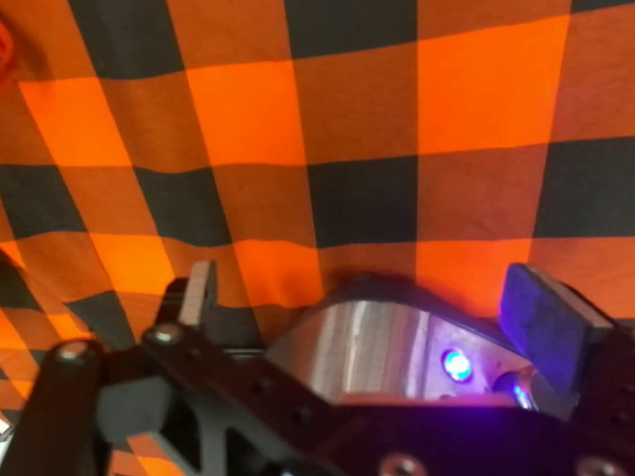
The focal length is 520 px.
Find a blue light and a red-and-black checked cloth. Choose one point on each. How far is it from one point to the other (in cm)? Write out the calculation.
Blue light: pixel (455, 363), depth ≈ 20.5 cm
Red-and-black checked cloth: pixel (307, 123), depth ≈ 19.5 cm
Difference in the image plane ≈ 11.0 cm
Depth difference = 20.5 − 19.5 = 1.0 cm
Total distance = √(difference in the image plane² + depth difference²) = √(11.0² + 1.0²) = 11.0 cm
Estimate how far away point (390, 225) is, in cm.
21.3
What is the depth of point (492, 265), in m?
0.209
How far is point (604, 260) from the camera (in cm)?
19.3
